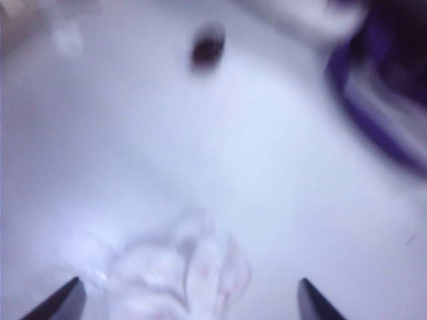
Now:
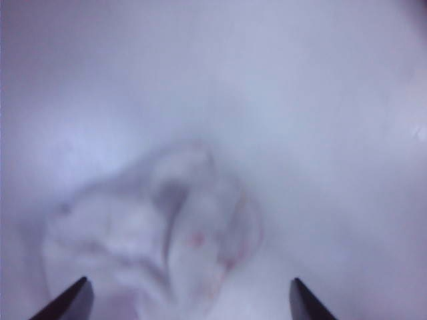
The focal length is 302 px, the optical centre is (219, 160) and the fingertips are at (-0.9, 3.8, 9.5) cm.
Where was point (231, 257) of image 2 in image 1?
[228, 289]
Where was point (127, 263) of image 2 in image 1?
[158, 291]
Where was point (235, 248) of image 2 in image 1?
[232, 282]
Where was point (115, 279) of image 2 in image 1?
[150, 301]
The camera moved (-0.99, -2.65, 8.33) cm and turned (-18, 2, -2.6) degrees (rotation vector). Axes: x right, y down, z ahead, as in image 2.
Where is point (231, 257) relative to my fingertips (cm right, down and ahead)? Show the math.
Same point in image 1: (228, 289)
Lens distortion: small
Corrected for the turn = (228, 289) rotated by (18, -2, 2.6) degrees = (214, 187)
Parallax in y = 187 − 257 = -70 px
Pixels from centre = 187 − 160 = 27 px
Depth = (focal length × move down − pixels from centre × move ahead) / parallax = (302 × (-2.65) − 27 × 8.33) / (-70) = (-800.3 − 224.91) / (-70) = -1025.21 / (-70) = 14.6 cm
Right of the camera = (x − centre x) × depth / focal length = (231 − 219) × 14.6 / 302 = 0.6 cm
Down from the camera = (y − centre y) × depth / focal length = (257 − 160) × 14.6 / 302 = 4.7 cm
Offset = (right, down, depth) − fingertips = (0.6, 4.7, 14.6) − (-0.9, 3.8, 9.5) = (1.5, 0.9, 5.1) cm
Would closing now pinch that exact spot? no
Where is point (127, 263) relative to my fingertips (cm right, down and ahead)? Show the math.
Same point in image 1: (158, 291)
Lens distortion: small
Corrected for the turn = (158, 291) rotated by (18, -2, 2.6) degrees = (149, 187)
Parallax in y = 187 − 263 = -76 px
Pixels from centre = 187 − 160 = 27 px
Depth = (focal length × move down − pixels from centre × move ahead) / parallax = (302 × (-2.65) − 27 × 8.33) / (-76) = (-800.3 − 224.91) / (-76) = -1025.21 / (-76) = 13.5 cm
Right of the camera = (x − centre x) × depth / focal length = (127 − 219) × 13.5 / 302 = -4.1 cm
Down from the camera = (y − centre y) × depth / focal length = (263 − 160) × 13.5 / 302 = 4.6 cm
Offset = (right, down, depth) − fingertips = (-4.1, 4.6, 13.5) − (-0.9, 3.8, 9.5) = (-3.2, 0.8, 4.0) cm
Would closing now pinch that exact spot? no
